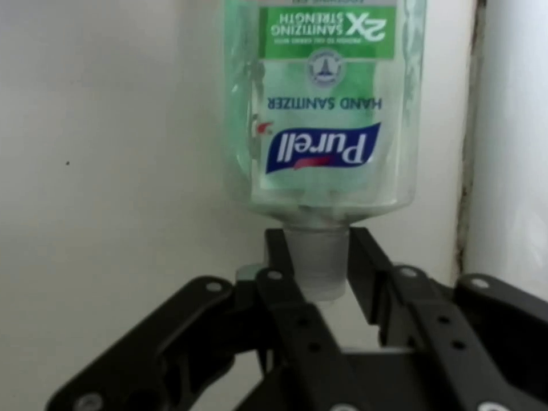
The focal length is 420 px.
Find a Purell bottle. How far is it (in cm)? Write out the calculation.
Location: (324, 113)
Edges: (229, 151), (416, 151)
Size in the image = 416 - 229 = 187 px
True size ≈ 6.5 cm
Distance = focal length * true size / size in the image = 420 * 6.5 / 187 = 14.6 cm
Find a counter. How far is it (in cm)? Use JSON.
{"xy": [44, 200], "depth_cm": 19.9}
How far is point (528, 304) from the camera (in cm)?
11.0
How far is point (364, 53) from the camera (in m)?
0.131
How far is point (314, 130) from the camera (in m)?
0.137
